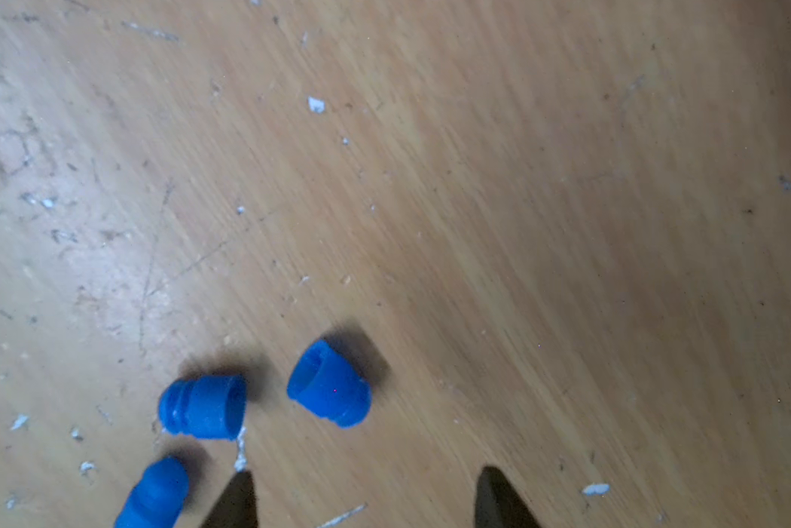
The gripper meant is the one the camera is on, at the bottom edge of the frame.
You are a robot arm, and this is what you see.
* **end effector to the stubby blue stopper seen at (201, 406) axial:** 3.3 centimeters
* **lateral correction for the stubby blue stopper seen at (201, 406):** left
